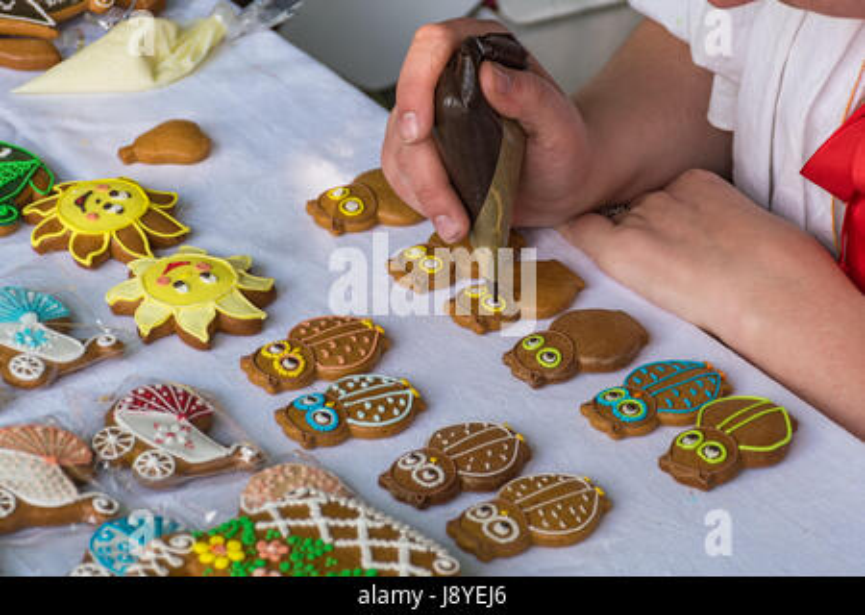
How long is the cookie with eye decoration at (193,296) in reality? roughly 8.0 cm
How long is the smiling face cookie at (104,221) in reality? roughly 8.2 cm
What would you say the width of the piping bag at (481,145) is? roughly 4.1 cm
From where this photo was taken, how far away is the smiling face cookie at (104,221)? roughly 87.3 cm
